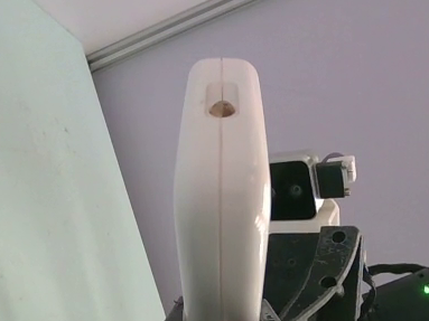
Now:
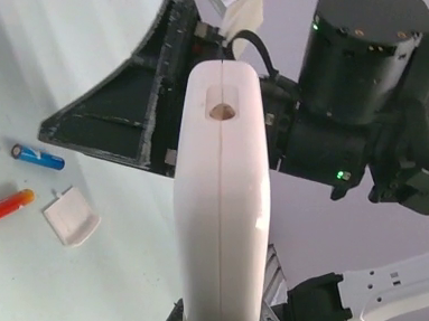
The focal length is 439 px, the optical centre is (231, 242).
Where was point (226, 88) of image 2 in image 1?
moved
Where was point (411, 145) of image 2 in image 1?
out of view
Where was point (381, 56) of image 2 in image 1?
hidden
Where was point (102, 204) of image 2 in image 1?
out of view
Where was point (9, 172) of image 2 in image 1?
out of view
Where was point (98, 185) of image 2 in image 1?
out of view
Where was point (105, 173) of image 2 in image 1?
out of view
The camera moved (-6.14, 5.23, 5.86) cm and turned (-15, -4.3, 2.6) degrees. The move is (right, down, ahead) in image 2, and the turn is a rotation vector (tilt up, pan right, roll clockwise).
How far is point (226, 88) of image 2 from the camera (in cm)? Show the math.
Match in image 1: it moved, so can't triangulate
Depth by eye ≈ 9.2 cm
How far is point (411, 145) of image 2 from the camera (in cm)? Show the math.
Match in image 1: out of view, so can't triangulate
Depth by eye ≈ 26.8 cm
